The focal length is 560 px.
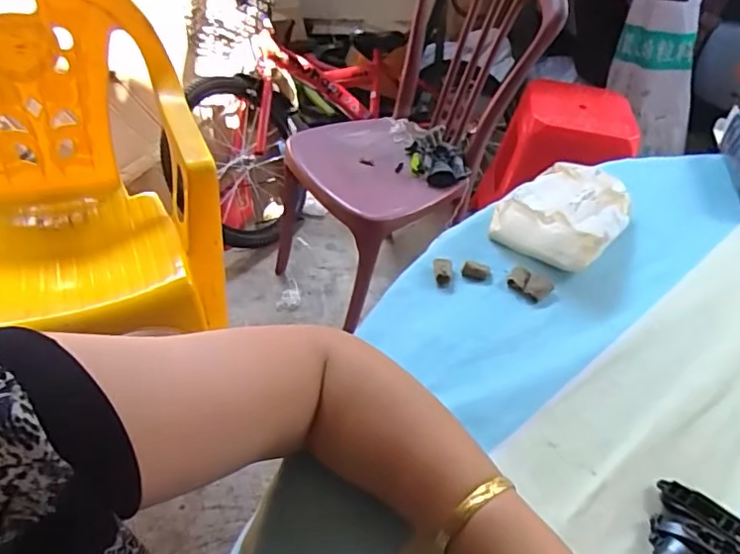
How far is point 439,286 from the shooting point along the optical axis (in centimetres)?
50.3

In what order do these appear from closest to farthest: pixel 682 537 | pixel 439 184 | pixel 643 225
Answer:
1. pixel 682 537
2. pixel 643 225
3. pixel 439 184

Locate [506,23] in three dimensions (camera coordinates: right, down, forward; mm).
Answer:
(342, -638, 1415)

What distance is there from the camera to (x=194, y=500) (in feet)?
3.85

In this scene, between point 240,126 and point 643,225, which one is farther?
point 240,126

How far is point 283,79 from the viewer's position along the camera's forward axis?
2022 millimetres

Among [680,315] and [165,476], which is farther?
[680,315]

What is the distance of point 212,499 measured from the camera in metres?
1.18

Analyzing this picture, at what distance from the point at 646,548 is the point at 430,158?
3.601 feet

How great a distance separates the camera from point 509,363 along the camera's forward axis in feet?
1.47

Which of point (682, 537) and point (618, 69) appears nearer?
point (682, 537)

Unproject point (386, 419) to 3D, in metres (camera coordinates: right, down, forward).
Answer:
(0.009, 0.080, 0.317)

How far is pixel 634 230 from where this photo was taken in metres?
0.59

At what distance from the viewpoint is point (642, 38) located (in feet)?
6.91

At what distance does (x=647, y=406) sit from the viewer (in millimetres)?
425

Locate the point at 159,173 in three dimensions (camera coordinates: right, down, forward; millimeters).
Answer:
(-641, -315, 1716)

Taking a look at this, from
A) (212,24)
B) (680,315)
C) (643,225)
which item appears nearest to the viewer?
(680,315)

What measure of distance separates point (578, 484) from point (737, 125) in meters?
0.56

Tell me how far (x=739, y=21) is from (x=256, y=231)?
1872mm

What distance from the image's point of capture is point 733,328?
1.612ft

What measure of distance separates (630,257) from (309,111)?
207.8 centimetres

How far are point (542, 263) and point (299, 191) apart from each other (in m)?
1.52

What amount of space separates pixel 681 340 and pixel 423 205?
2.807ft
